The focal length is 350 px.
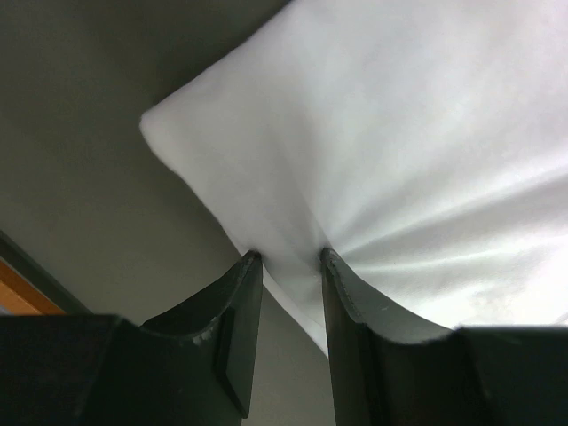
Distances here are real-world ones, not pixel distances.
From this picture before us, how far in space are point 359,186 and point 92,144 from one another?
0.371 ft

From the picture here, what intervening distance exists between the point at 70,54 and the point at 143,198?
0.202 ft

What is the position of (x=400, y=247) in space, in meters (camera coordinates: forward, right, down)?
(0.136, 0.044, 0.013)

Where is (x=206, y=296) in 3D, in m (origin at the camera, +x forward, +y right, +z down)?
(0.092, -0.022, 0.022)

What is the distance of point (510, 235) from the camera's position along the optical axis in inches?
4.89

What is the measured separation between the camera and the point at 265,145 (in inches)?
5.04

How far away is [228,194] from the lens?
14.2 centimetres

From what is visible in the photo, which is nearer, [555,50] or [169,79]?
[555,50]

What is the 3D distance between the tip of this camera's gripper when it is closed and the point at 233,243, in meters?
0.028

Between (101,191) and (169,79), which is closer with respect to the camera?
(169,79)

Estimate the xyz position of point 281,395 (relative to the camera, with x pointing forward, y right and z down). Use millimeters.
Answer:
(212, -4, 112)

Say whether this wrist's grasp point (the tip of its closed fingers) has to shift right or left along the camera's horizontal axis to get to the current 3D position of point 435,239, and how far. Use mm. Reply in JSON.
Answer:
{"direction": "right", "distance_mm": 55}

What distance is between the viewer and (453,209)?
124mm

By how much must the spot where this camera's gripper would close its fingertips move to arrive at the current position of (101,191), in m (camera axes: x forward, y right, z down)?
(0.010, -0.087, -0.029)

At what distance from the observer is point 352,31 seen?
0.103 meters

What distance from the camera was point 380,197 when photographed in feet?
0.419

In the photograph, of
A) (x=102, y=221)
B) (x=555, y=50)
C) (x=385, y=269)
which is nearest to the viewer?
(x=555, y=50)

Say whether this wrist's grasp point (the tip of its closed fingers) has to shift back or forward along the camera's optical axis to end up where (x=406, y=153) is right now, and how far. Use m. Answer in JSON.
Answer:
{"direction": "back", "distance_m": 0.031}

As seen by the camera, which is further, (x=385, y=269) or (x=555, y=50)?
(x=385, y=269)

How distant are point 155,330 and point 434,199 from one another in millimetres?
100

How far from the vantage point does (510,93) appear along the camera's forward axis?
10.3 cm

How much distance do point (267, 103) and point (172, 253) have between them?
0.297 ft

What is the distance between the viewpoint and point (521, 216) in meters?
0.120

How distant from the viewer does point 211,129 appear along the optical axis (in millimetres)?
129

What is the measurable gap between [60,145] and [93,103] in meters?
0.031

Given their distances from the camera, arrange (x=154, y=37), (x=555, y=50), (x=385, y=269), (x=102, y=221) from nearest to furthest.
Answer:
(x=555, y=50)
(x=154, y=37)
(x=385, y=269)
(x=102, y=221)

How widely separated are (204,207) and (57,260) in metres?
0.107
